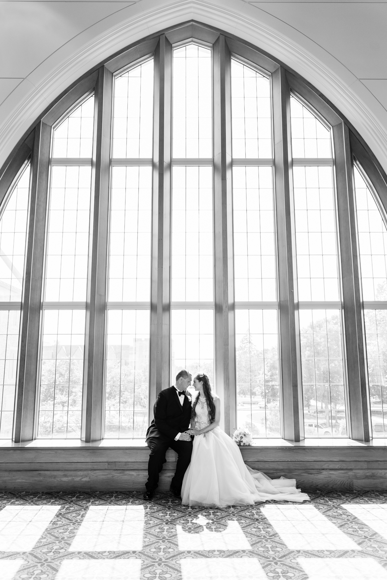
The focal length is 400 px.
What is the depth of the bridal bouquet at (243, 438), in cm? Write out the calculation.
Endpoints: (232, 438), (252, 438)
True span ≈ 26.9 cm
Apparent span = 252 - 232 = 20 px
Distance = focal length * true span / apparent span = 400 * 26.9 / 20 = 538.0 cm
